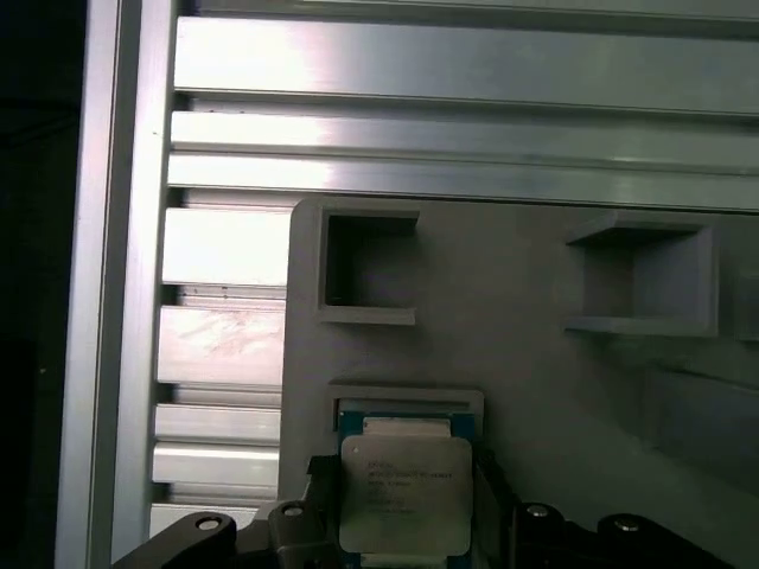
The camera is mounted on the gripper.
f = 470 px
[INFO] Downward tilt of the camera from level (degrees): 88
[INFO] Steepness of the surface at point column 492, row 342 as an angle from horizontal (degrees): 1
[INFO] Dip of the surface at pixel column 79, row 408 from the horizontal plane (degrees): 0
